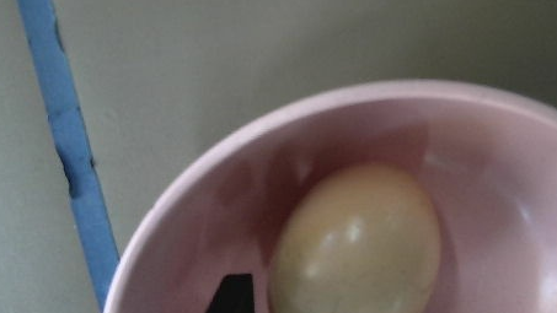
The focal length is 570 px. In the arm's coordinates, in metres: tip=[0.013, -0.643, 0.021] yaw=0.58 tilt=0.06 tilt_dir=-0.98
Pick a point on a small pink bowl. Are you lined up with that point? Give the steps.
Small pink bowl: at (537, 197)
Where the gripper would land: (406, 291)
Gap right in the image ≈ 0.034 m
Gap up in the image ≈ 0.030 m
Image right, in the arm's axes = (cos(yaw), sin(yaw)) = (cos(0.58), sin(0.58)) = (0.836, 0.548)
Image up, in the arm's axes = (-sin(yaw), cos(yaw)) = (-0.548, 0.836)
Move = gap right × image right + gap up × image up = 0.034 × (0.836, 0.548) + 0.030 × (-0.548, 0.836) = (0.012, 0.044) m
Target = tip + move = (0.013, -0.643) + (0.012, 0.044) = (0.025, -0.599) m
Length of the move = √(0.012² + 0.044²) = 0.046 m
Lined up (within 0.02 m)? 0.046 ≥ 0.02, so no
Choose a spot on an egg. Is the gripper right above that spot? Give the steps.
Egg: at (357, 252)
Where the gripper would land: (406, 291)
Gap right in the image ≈ -0.014 m
Gap up in the image ≈ 0.021 m
Image right, in the arm's axes = (cos(yaw), sin(yaw)) = (cos(0.58), sin(0.58)) = (0.836, 0.548)
Image up, in the arm's axes = (-sin(yaw), cos(yaw)) = (-0.548, 0.836)
Move = gap right × image right + gap up × image up = -0.014 × (0.836, 0.548) + 0.021 × (-0.548, 0.836) = (-0.023, 0.010) m
Target = tip + move = (0.013, -0.643) + (-0.023, 0.010) = (-0.010, -0.633) m
Length of the move = √((-0.023)² + 0.010²) = 0.025 m
Lined up (within 0.02 m)? 0.025 ≥ 0.02, so no
